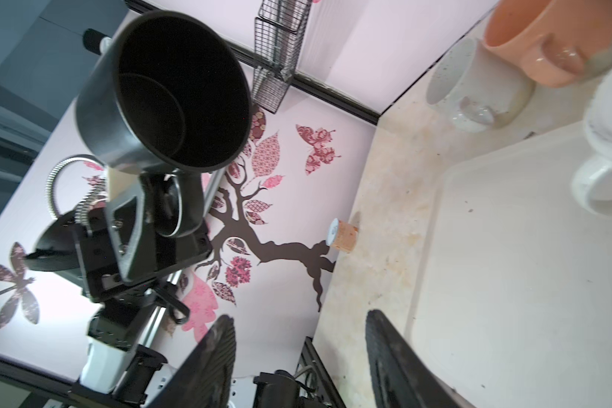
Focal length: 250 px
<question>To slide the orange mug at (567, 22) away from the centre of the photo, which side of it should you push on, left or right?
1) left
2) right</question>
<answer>1)</answer>
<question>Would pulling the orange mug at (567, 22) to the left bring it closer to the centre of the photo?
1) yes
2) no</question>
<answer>1)</answer>
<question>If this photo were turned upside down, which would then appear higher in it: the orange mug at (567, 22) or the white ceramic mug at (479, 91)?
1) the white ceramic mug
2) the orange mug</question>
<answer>1)</answer>
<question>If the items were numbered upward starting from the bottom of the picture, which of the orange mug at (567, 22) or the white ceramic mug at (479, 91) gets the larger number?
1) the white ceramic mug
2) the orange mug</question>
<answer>2)</answer>
